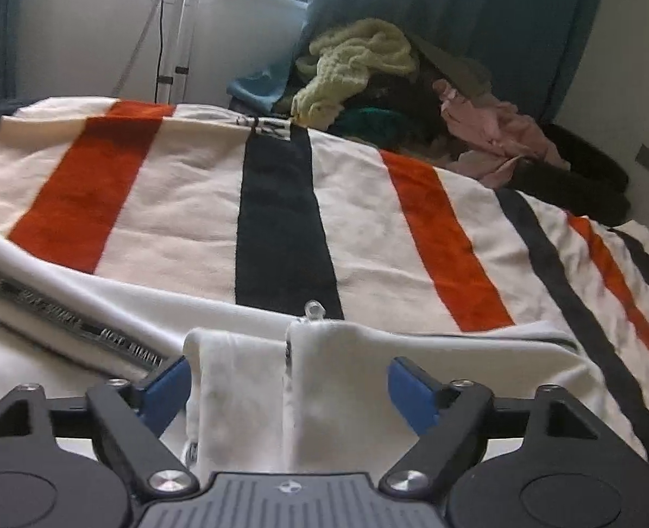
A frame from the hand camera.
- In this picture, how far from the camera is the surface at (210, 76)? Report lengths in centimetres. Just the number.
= 147.0
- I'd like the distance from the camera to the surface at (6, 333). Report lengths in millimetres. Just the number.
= 175
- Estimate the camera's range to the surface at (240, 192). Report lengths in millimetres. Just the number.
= 429
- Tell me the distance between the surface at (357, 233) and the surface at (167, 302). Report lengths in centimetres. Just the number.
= 24.5
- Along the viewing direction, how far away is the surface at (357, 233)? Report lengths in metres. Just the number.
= 0.446
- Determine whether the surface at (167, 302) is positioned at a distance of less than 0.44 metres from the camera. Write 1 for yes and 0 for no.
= 1
